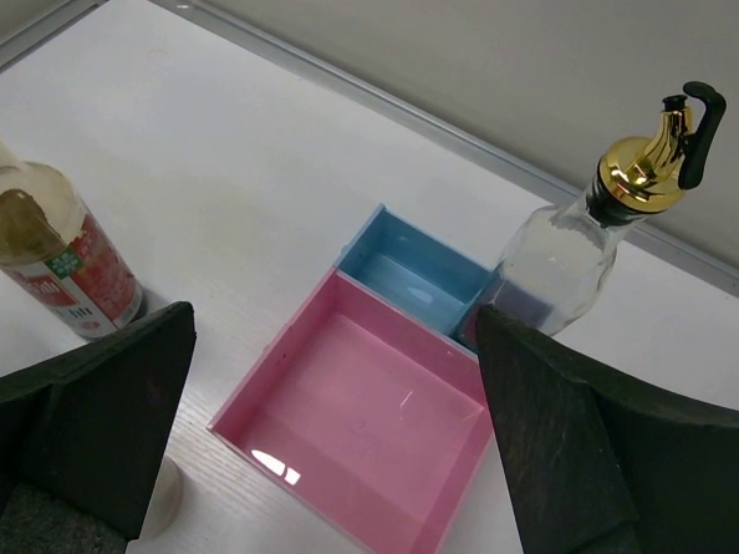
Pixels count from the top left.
Prompt: What's nearer the fingertips, the blue rectangular plastic tray @ <417, 273> or the gold-spout bottle @ <549, 277>? Use a full sentence.
Response: Between the blue rectangular plastic tray @ <417, 273> and the gold-spout bottle @ <549, 277>, the closer to the fingers is the gold-spout bottle.

Prompt: So is the glossy pink tray @ <361, 410> left of the fingers, or right of them? Use a full sentence.
Response: Compared with the jaws, the glossy pink tray @ <361, 410> is off to the right.

Prompt: Would the gripper still be short of the glossy pink tray @ <361, 410> after advancing 12 cm in the direction it points?
Response: No

